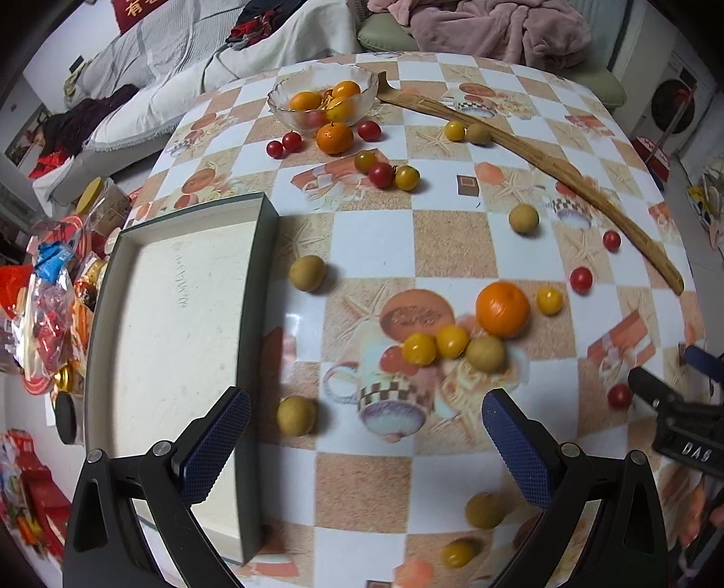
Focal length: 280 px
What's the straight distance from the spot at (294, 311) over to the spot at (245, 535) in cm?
17.7
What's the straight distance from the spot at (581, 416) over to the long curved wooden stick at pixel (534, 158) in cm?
25.1
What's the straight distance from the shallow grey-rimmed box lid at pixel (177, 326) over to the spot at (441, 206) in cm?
25.6
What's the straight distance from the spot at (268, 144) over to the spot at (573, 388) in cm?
36.8
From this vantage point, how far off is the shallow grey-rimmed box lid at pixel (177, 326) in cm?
21.0
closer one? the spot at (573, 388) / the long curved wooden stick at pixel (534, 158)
spot at (573, 388)
